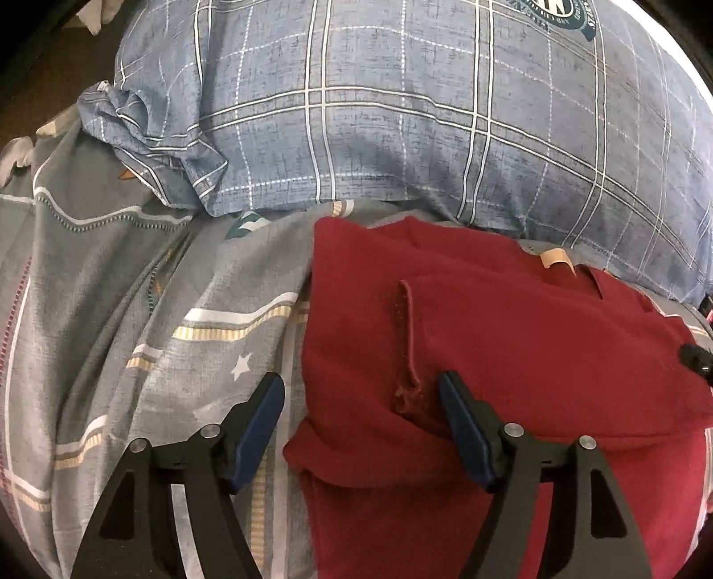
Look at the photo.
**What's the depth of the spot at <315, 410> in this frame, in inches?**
around 4.3 inches

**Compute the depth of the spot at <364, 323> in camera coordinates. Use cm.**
around 13.3 centimetres

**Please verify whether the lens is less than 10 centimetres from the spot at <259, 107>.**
no

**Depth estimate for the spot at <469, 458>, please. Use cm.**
around 7.3 centimetres

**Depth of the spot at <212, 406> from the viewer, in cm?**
around 11.2 centimetres

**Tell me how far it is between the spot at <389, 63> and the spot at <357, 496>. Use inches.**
around 11.2 inches

